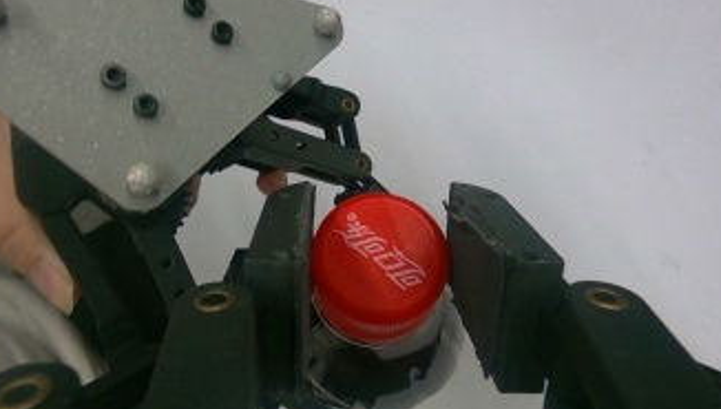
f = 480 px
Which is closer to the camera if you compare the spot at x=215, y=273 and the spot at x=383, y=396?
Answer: The spot at x=383, y=396
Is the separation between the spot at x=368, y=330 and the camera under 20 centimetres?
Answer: Yes
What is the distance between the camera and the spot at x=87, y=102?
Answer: About 8.5 centimetres
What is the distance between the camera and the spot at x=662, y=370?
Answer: About 5.8 centimetres
